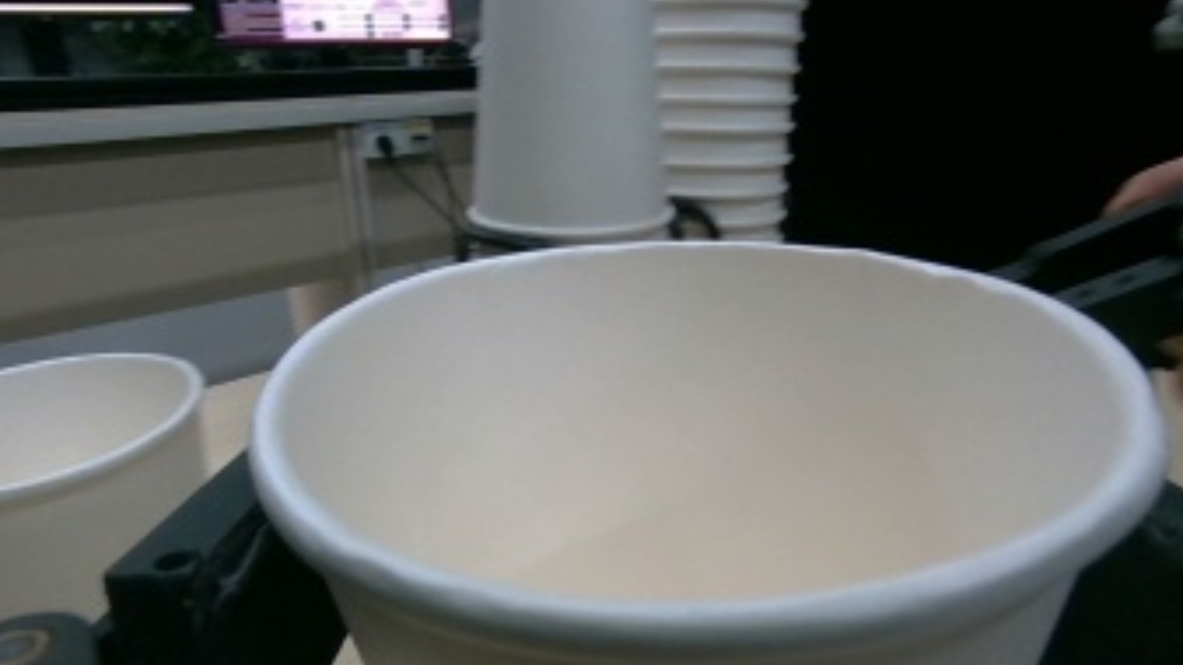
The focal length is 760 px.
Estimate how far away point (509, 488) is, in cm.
11.6
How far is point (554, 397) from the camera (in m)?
0.121
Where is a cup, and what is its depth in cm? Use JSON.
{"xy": [701, 491], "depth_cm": 13.4}
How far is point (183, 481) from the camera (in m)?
0.216
